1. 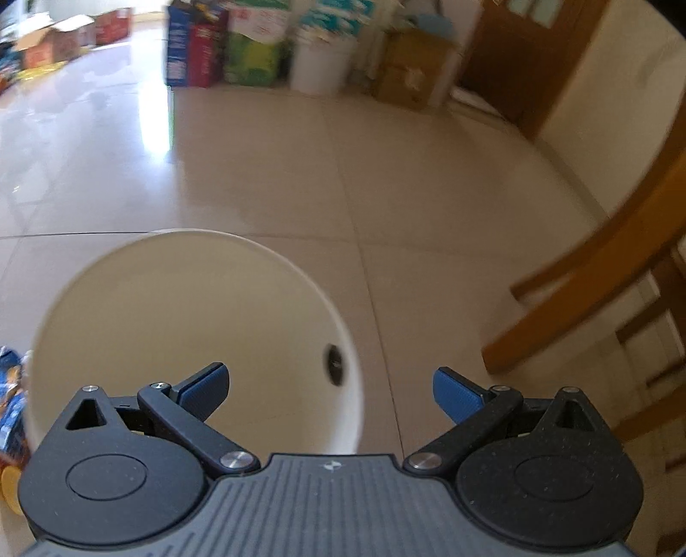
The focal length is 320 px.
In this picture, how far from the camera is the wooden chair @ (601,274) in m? 0.326 m
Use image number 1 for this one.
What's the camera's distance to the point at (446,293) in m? 0.668 m
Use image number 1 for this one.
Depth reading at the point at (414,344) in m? 0.580 m
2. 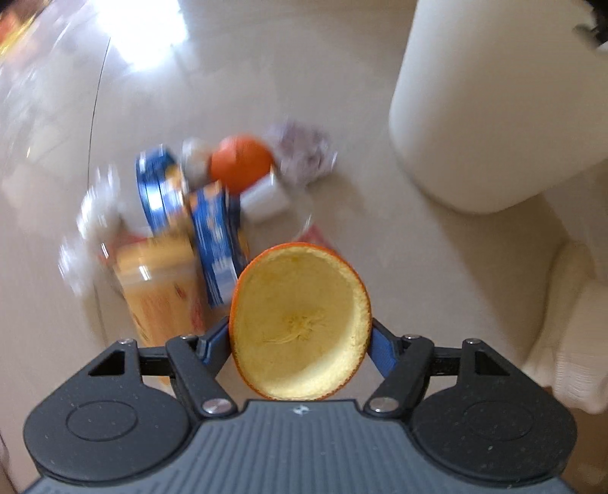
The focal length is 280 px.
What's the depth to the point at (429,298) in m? 0.292 m
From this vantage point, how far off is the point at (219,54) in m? 0.362 m
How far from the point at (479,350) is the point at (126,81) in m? 0.584 m
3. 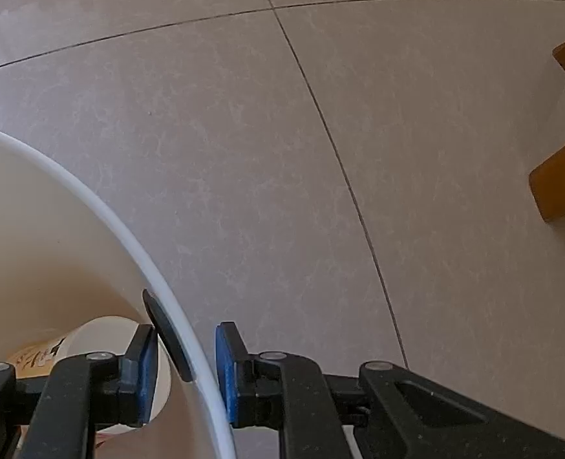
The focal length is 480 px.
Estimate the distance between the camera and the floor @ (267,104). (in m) 0.461 m
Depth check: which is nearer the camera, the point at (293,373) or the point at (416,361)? the point at (293,373)
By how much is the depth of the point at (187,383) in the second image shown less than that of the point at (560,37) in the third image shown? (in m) 0.547 m
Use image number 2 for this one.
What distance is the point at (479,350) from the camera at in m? 0.082 m
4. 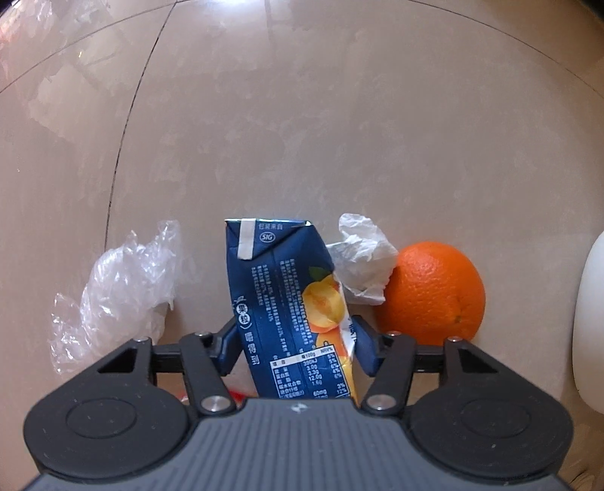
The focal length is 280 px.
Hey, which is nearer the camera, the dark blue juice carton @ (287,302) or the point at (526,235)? the dark blue juice carton @ (287,302)
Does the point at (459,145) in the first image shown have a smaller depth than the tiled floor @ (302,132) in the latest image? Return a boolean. false
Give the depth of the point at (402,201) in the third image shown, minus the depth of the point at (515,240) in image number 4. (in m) 0.293 m
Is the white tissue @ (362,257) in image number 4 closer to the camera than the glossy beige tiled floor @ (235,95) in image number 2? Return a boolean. true
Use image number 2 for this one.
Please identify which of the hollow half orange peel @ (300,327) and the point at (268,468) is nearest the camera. the point at (268,468)
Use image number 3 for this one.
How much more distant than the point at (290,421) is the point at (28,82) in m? 0.331 m
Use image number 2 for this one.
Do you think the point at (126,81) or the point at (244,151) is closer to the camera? the point at (244,151)
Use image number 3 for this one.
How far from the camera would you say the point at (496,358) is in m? 0.433 m
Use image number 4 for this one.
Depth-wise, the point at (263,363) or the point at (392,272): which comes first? the point at (263,363)
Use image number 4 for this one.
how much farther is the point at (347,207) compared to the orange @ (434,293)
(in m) 0.041 m
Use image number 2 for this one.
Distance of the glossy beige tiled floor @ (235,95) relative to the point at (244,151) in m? 0.132 m
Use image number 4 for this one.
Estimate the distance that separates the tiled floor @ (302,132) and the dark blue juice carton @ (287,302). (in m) 0.134 m
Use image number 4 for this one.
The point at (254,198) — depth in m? 0.190 m
